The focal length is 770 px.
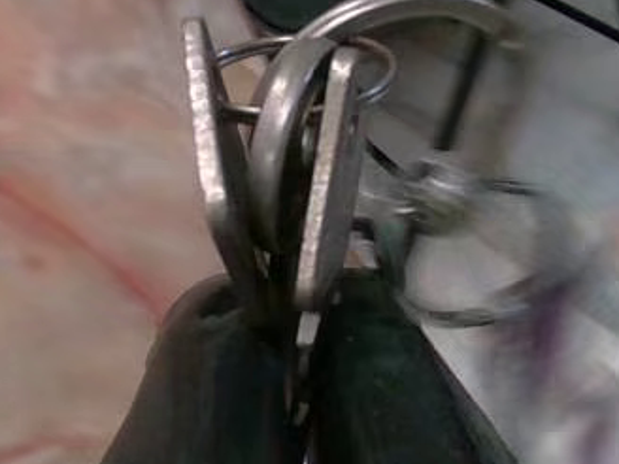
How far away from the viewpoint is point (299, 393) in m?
0.074

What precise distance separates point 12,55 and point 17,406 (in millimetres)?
234

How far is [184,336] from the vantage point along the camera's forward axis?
0.071 metres

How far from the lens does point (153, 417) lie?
0.065 meters

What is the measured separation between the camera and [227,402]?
6.4 centimetres

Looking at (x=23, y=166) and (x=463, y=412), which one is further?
(x=23, y=166)

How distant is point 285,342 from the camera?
0.248ft

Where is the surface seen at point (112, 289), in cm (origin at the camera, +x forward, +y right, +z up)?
(48.1, -12.7, -3.7)

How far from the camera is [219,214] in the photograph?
74 mm

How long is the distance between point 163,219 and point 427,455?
430mm

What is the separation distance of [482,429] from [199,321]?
0.090ft

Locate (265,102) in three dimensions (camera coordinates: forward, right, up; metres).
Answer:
(0.079, -0.005, 0.013)

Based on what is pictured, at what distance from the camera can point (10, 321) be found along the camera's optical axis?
0.445m

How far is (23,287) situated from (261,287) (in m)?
0.399

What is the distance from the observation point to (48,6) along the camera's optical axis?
368mm

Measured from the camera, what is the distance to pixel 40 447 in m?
0.510

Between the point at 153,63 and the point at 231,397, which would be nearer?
the point at 231,397

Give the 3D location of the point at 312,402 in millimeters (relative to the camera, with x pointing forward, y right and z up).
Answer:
(73, 0, -16)

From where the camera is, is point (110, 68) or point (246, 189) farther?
point (110, 68)
